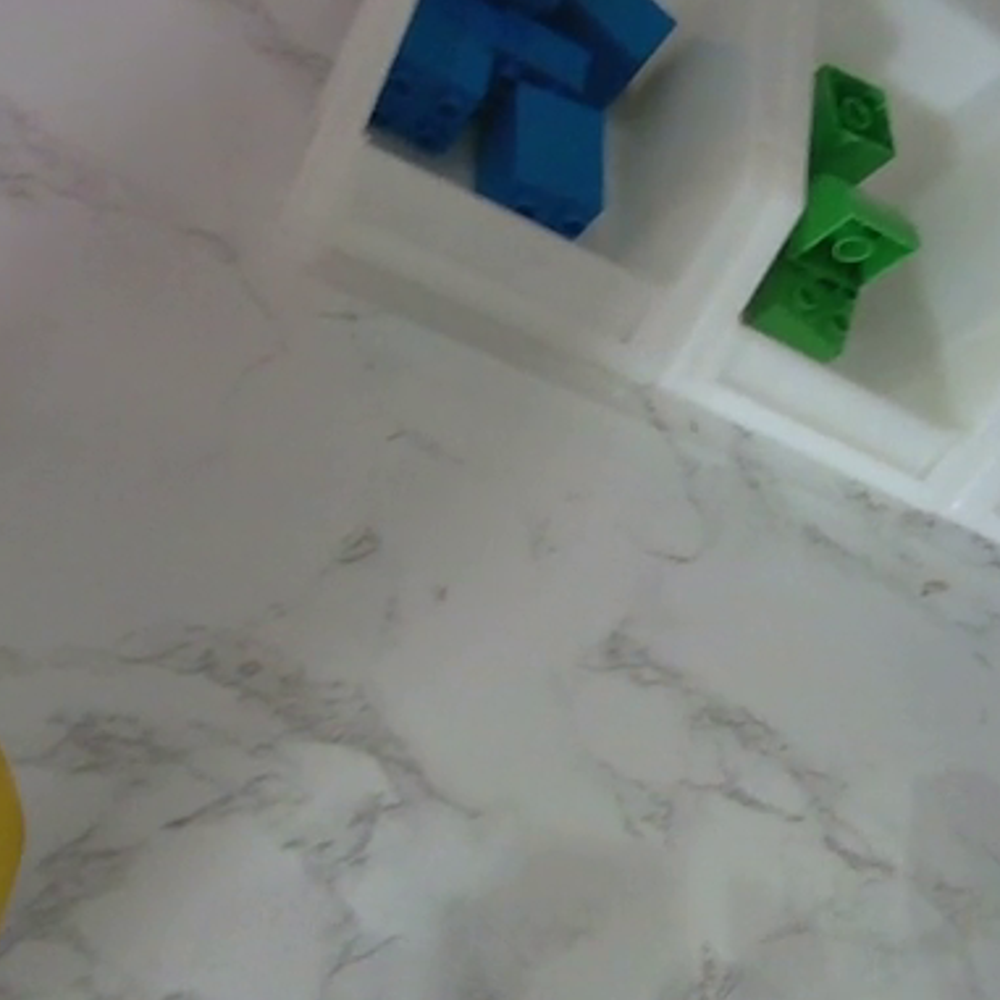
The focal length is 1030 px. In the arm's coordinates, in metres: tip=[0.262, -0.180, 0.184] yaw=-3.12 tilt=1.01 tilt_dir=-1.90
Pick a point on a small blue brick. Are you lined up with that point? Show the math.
Small blue brick: pixel (439, 77)
Where the gripper would land, going straight down: (165, 853)
Error right in the picture ≈ 0.040 m
Error up in the picture ≈ 0.220 m
Picture right, in the arm's axes = (cos(yaw), sin(yaw)) = (cos(-3.12), sin(-3.12)) = (-1.000, -0.022)
Picture up, in the arm's axes = (-sin(yaw), cos(yaw)) = (0.022, -1.000)
Move = error right · picture right + error up · picture up = 0.040 · (-1.000, -0.022) + 0.220 · (0.022, -1.000) = (-0.035, -0.221) m
Goal = tip + move = (0.262, -0.180) + (-0.035, -0.221) = (0.227, -0.401) m
Length of the move = √((-0.035)² + (-0.221)²) = 0.224 m
Lined up (within 0.02 m)? 0.224 ≥ 0.02, so no
